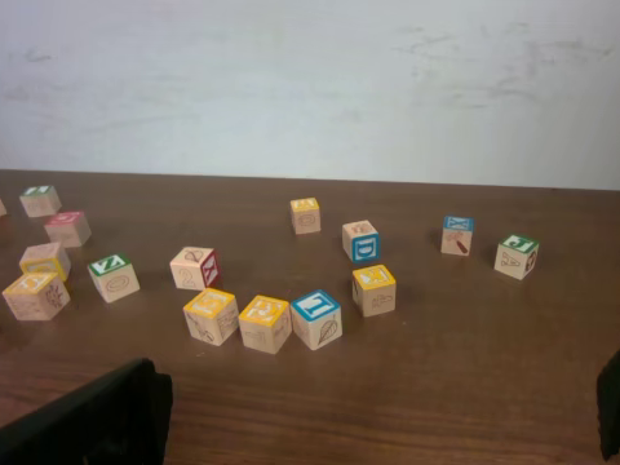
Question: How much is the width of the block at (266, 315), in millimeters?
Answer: 42

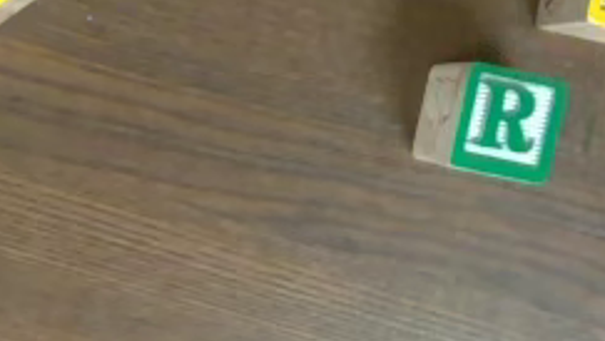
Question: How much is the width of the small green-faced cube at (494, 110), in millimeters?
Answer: 39

